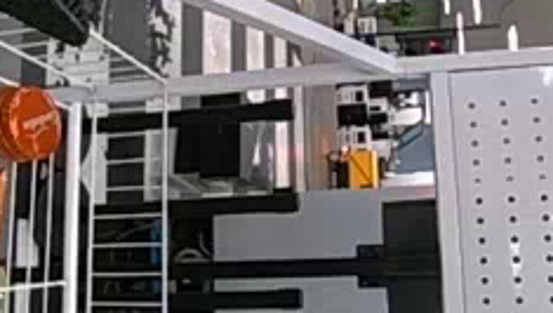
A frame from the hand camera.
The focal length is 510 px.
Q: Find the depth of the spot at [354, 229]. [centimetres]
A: About 206.6 cm
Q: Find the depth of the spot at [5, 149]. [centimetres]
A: About 25.3 cm
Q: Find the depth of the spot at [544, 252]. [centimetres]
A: About 38.8 cm
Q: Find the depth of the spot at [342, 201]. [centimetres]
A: About 210.0 cm
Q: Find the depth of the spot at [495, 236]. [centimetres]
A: About 39.7 cm
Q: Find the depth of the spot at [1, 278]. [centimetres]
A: About 53.1 cm
